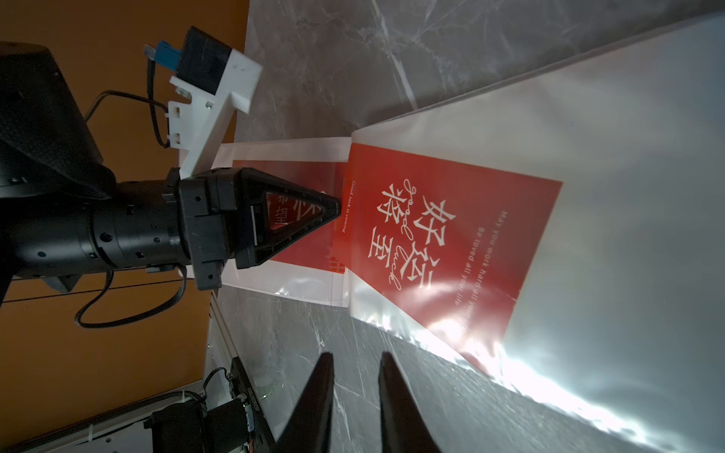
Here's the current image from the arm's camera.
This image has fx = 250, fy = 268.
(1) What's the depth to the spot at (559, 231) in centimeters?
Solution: I'd estimate 12.1 cm.
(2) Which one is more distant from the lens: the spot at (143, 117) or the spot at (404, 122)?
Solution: The spot at (143, 117) is the farther one.
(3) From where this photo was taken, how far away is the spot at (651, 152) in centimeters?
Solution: About 10.3 cm from the camera.
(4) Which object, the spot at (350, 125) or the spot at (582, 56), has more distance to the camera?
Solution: The farther one is the spot at (350, 125).
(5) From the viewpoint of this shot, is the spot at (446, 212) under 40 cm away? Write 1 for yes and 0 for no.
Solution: 1
